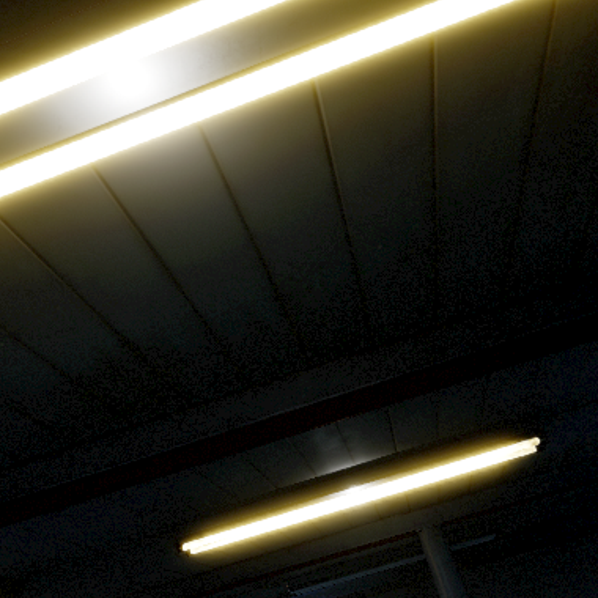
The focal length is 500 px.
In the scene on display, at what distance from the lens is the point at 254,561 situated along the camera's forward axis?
18.1ft

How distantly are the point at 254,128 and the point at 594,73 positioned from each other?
1.05 metres

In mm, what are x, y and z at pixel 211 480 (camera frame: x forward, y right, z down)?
(3465, -621, 1282)

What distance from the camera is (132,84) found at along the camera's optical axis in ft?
3.79

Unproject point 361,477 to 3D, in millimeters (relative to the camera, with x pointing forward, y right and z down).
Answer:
(3893, 478, 1400)

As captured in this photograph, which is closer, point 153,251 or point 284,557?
point 153,251

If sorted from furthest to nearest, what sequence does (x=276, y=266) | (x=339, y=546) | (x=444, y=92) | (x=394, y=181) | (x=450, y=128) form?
(x=339, y=546) > (x=276, y=266) > (x=394, y=181) > (x=450, y=128) > (x=444, y=92)

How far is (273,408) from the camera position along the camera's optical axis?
2473 millimetres

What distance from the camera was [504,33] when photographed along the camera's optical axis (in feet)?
4.66

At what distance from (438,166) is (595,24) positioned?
544 mm

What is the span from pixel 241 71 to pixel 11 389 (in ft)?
5.61

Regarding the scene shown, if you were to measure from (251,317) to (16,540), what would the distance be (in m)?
2.86

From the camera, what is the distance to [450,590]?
499 cm

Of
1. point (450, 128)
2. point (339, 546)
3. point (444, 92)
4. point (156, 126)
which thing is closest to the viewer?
point (156, 126)

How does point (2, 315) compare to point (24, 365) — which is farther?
point (24, 365)

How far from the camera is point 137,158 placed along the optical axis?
1.43 m

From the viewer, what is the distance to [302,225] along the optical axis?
1789 millimetres

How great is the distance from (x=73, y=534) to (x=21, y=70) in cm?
363

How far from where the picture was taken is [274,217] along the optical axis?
173cm

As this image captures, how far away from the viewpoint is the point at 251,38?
1.15 metres

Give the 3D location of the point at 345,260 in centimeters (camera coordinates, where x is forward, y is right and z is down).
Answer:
(199, 18, -15)

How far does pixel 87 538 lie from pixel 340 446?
85.2 inches

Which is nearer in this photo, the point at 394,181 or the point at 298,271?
the point at 394,181
